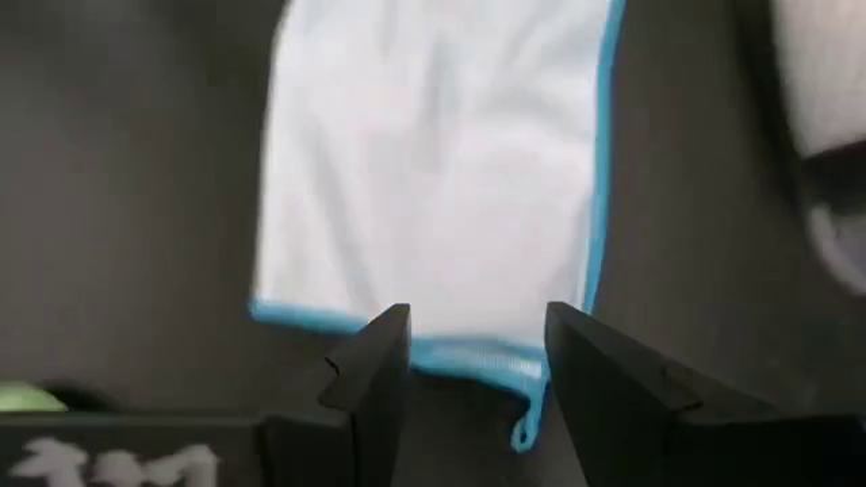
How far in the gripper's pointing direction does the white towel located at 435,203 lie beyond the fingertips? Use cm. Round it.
10
